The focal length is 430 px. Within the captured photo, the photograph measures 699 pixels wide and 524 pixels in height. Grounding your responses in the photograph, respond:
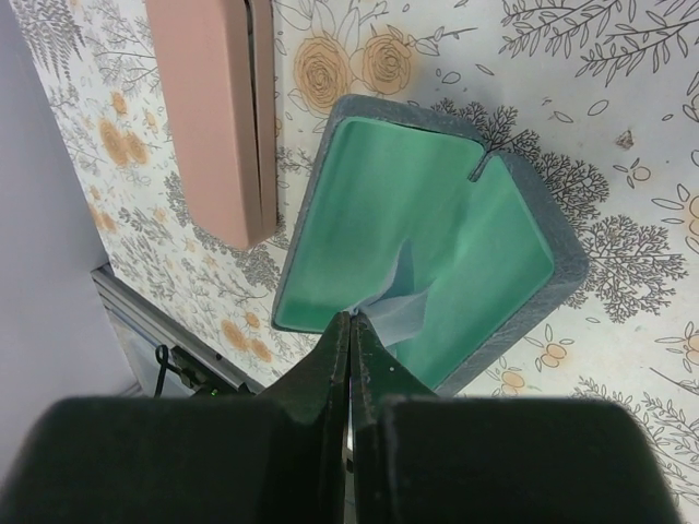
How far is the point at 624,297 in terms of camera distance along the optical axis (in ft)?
0.60

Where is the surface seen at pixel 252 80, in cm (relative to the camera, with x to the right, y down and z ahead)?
(-5.5, -10.2, 23.2)

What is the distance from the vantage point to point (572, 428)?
0.103 ft

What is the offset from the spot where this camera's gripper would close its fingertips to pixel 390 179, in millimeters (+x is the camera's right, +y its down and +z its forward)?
(18, -58, 42)

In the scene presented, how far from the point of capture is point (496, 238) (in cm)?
18.3

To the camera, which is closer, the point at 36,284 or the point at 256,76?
the point at 256,76

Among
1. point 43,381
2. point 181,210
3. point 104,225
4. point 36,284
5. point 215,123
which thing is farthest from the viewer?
point 43,381

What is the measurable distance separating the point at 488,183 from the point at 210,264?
0.30 meters

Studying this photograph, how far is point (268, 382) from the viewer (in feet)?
1.49

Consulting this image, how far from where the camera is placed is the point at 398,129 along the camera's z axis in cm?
16.5

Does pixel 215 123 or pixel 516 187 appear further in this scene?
pixel 215 123

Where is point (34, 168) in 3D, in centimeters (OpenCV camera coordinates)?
(-40.6, -12.4, 53.7)

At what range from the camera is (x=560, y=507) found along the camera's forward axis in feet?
0.09

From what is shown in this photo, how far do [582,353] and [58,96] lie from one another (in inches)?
20.33

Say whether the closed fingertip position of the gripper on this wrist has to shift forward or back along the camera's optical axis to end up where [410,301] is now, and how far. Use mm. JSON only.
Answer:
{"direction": "forward", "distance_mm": 20}

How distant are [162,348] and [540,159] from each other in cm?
52.7

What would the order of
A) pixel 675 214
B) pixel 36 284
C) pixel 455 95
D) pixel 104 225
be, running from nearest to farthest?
pixel 675 214 → pixel 455 95 → pixel 104 225 → pixel 36 284

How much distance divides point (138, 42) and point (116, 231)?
0.27 m

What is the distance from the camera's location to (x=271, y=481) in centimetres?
3.3

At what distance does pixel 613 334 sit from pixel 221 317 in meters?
0.36

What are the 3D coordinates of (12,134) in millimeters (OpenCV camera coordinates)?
(-407, -157, 504)

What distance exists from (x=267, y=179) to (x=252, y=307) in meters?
0.15

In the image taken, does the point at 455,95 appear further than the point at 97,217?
No

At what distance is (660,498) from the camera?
2.8cm

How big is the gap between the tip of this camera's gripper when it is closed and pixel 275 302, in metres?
0.12

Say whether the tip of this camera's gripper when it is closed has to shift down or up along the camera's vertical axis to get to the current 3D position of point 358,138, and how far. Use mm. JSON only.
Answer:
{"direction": "up", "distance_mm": 70}

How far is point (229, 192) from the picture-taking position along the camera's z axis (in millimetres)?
272
